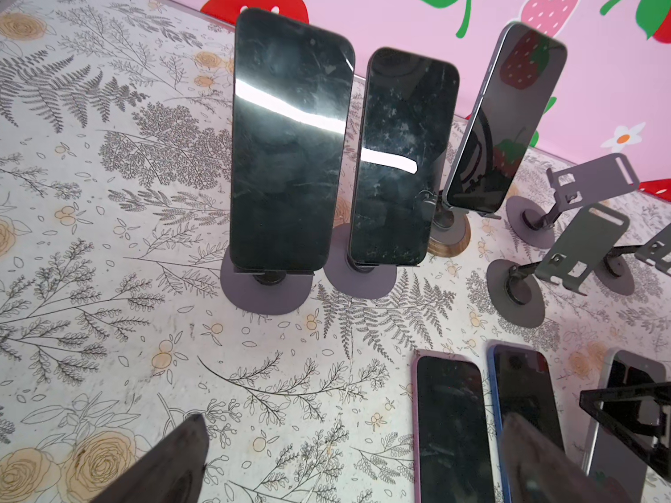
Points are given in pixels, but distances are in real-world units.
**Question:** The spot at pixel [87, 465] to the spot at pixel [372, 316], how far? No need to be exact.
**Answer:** 9 inches

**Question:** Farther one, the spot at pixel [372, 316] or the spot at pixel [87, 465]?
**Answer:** The spot at pixel [372, 316]

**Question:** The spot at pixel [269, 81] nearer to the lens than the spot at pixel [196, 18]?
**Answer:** Yes

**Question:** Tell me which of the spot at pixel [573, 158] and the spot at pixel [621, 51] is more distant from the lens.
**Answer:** The spot at pixel [573, 158]

